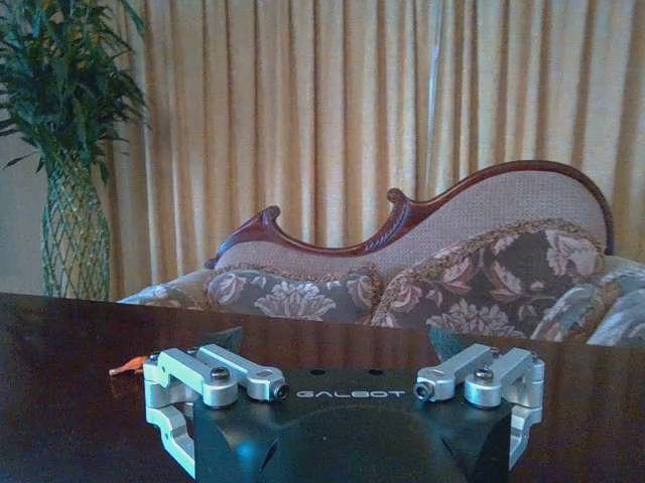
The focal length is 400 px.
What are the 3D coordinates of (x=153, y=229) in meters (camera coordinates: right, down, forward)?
(-1.064, -0.091, 2.539)

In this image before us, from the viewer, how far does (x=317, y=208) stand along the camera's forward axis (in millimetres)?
2299

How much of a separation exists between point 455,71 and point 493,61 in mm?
189

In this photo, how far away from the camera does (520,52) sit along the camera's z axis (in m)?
1.939

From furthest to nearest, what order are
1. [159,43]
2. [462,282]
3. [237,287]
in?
[159,43]
[237,287]
[462,282]

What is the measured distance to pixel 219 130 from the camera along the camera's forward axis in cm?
236.7

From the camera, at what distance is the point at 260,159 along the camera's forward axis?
2347mm

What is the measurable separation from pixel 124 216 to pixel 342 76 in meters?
1.662

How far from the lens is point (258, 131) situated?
2.319m

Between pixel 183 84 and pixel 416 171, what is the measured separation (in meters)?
1.491

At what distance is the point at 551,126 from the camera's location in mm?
1955

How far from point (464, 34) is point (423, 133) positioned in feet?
1.691

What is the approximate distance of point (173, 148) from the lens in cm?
245.9

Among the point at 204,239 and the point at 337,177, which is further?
the point at 204,239

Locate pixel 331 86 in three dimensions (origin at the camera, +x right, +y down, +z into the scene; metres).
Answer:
(0.069, -0.869, 2.159)

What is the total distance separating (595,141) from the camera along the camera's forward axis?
1.904 meters

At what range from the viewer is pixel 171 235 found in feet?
8.379

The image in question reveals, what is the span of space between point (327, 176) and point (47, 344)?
186.2 centimetres

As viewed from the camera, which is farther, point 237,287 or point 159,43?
point 159,43

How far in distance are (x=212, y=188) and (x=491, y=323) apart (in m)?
1.790

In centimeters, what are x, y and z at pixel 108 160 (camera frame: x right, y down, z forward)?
(-137.4, -54.7, 256.1)

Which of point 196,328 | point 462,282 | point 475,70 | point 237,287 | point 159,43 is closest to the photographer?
point 196,328
